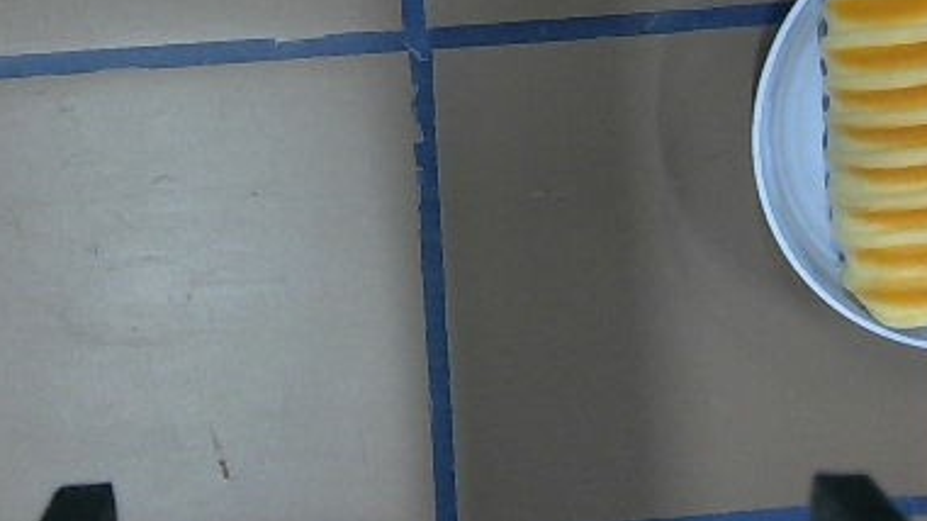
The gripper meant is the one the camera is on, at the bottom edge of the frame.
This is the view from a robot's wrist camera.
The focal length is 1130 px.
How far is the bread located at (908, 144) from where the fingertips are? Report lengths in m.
Something like 0.370 m.
